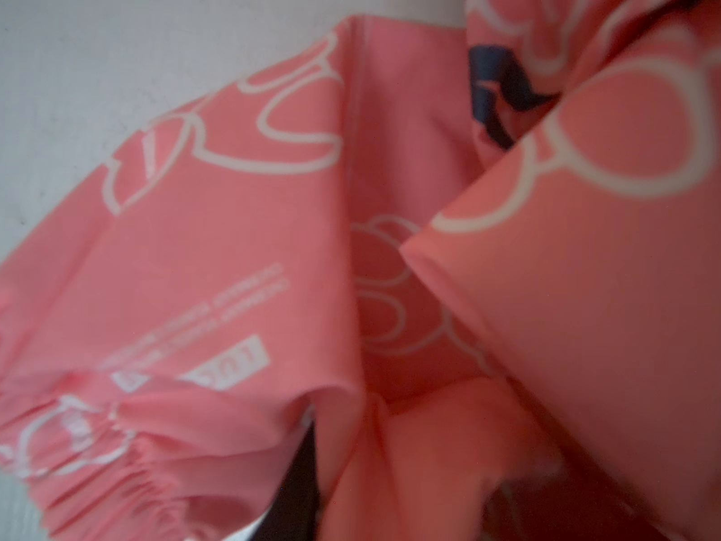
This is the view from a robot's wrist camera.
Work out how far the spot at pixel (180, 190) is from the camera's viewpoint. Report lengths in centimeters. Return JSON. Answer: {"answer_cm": 7.7}
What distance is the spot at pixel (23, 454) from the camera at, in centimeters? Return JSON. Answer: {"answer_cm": 7.5}
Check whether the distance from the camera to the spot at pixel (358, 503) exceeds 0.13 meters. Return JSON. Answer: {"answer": false}
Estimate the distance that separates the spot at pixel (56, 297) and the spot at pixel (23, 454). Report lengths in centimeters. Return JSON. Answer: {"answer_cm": 3.7}
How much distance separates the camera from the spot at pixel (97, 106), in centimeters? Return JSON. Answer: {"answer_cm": 9.5}
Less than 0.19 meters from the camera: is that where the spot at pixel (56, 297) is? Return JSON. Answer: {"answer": true}
